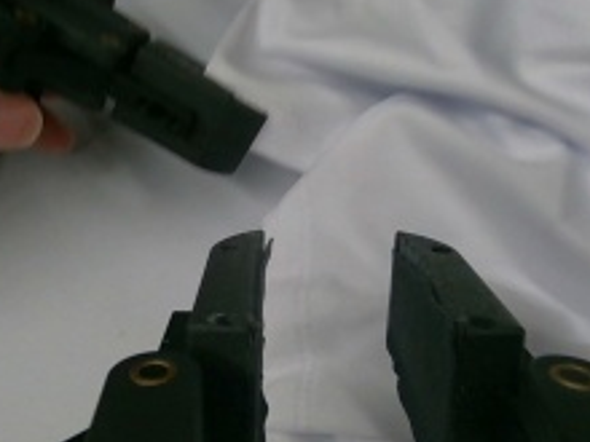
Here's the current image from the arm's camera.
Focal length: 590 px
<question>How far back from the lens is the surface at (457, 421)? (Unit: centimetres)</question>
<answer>7.1</answer>
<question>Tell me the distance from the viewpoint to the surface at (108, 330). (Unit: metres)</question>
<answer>0.179</answer>
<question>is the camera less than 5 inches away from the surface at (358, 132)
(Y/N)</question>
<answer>N</answer>
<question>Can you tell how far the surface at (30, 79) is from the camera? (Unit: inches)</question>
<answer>5.9</answer>
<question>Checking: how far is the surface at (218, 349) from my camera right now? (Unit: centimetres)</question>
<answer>7.2</answer>
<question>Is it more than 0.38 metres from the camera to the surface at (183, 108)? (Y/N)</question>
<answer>N</answer>
